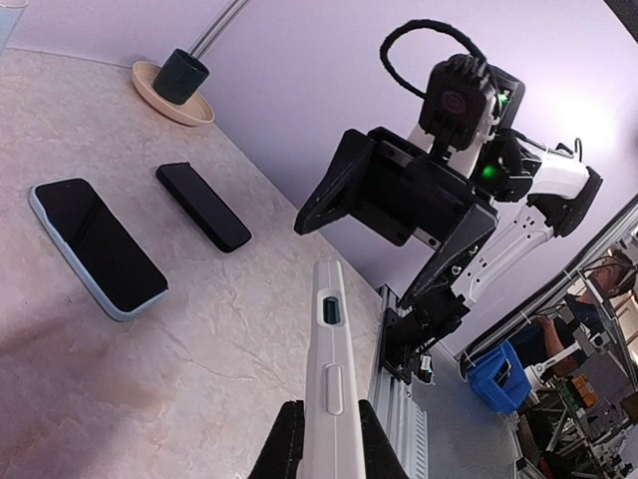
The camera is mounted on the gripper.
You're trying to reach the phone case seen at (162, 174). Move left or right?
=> Left.
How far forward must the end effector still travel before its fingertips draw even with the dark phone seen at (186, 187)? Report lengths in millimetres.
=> ~364 mm.
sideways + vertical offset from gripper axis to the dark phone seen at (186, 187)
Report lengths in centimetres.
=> Left: 17.5 cm, then down: 4.3 cm.
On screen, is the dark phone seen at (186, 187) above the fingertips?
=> Yes.
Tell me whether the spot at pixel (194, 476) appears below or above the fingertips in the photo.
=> Below.
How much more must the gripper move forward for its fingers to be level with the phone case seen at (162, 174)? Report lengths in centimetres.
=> ~35.3 cm.
